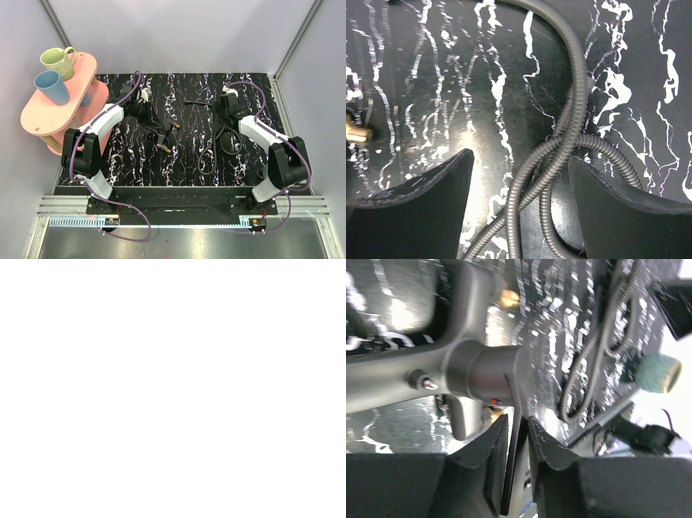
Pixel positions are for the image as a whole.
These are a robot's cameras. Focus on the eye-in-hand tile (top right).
Work out how far the spot at 539,204 is from the camera's viewpoint.
23.7 centimetres.
Estimate the camera's range to the spot at 665,41.
20.9 centimetres.
Depth of the spot at 474,238 from the viewer?
25.8 centimetres.
which of the spot at 570,145 and the spot at 579,233 does the camera see from farther away
The spot at 579,233.
Measure how far the spot at 579,233 and the spot at 370,41 are from each other.
33.0 centimetres.
